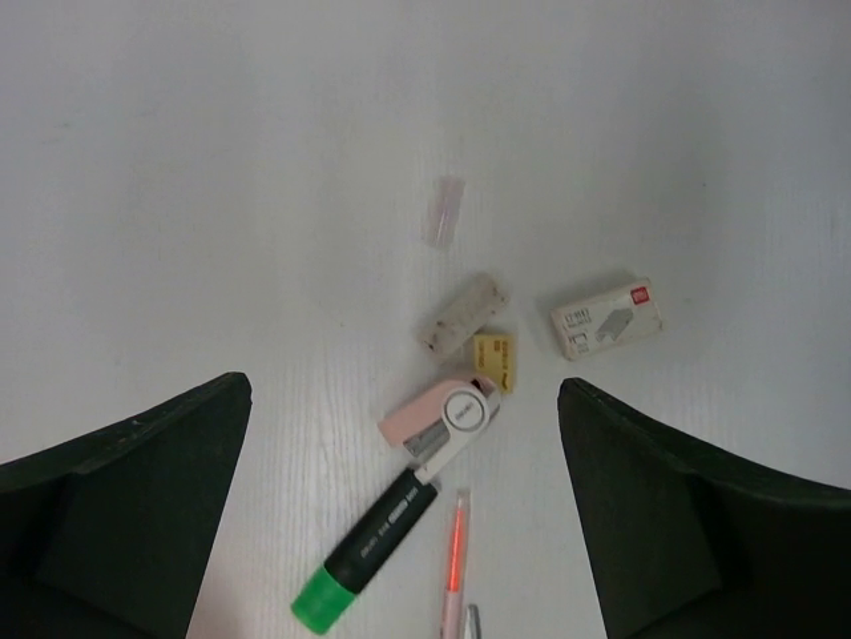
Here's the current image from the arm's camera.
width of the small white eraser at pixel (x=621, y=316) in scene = 0.03 meters
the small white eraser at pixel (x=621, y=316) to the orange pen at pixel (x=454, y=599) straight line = 0.18 meters
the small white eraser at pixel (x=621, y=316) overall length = 0.05 meters
